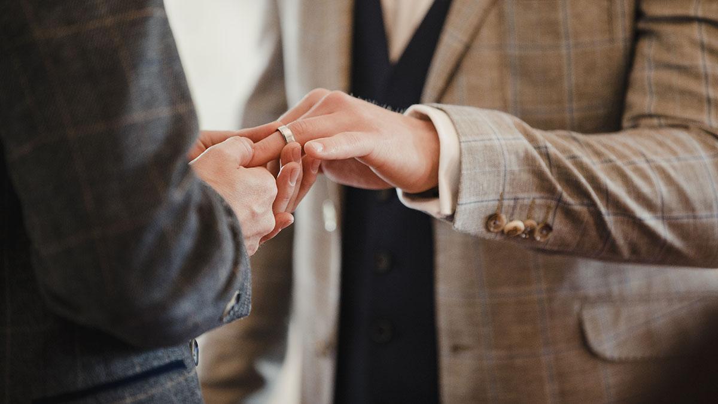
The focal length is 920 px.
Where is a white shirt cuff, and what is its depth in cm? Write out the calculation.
Position in the image: (445, 166)
Opposite edges: (438, 218), (439, 110)
Size in pixels = √((439 − 438)² + (218 − 110)²) = 108 px
True size ≈ 10.1 cm
Depth = focal length × true size ÷ size in pixels = 920 × 10.1 ÷ 108 = 86.0 cm
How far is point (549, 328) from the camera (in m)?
1.029
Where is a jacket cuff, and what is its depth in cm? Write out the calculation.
Position in the image: (238, 267)
Opposite edges: (211, 187), (240, 318)
Size in pixels = √((240 − 211)² + (318 − 187)²) = 134 px
True size ≈ 10.1 cm
Depth = focal length × true size ÷ size in pixels = 920 × 10.1 ÷ 134 = 69.3 cm
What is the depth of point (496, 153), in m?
0.859
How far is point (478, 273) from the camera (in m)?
1.026
